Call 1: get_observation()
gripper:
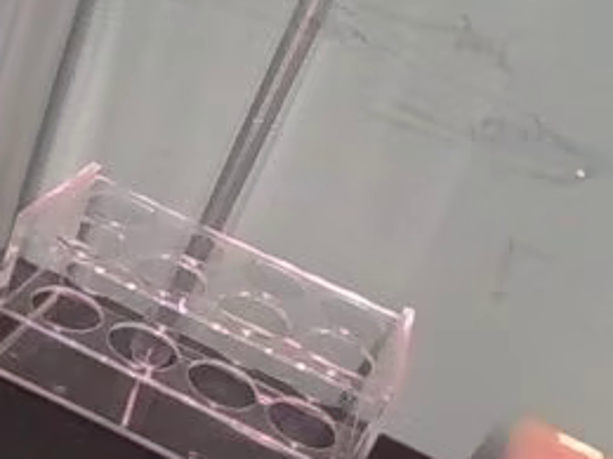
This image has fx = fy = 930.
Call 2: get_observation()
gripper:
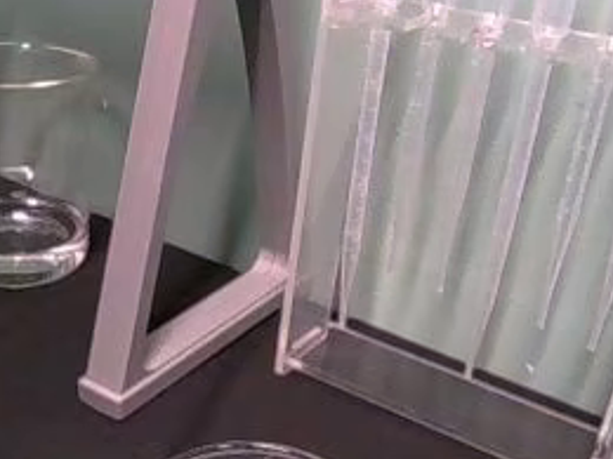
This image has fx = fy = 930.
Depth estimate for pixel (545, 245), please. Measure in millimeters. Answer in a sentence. The camera is 443 mm from pixel (545, 245).
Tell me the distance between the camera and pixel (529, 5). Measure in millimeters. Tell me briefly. Maybe 372 mm.
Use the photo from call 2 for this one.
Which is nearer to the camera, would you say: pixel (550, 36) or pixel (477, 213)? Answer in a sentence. Pixel (550, 36) is closer to the camera.
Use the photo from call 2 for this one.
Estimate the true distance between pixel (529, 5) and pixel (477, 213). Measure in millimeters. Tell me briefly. Straight line: 113 mm.
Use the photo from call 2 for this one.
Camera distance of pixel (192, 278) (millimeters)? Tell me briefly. Looks like 536 mm.
